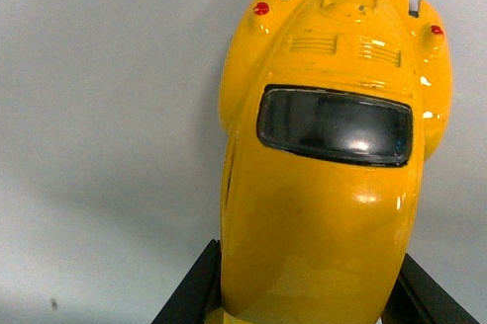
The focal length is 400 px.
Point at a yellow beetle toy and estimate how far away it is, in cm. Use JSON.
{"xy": [328, 172], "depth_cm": 6.7}
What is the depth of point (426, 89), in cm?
7.7
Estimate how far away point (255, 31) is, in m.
0.08
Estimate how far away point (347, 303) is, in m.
0.07
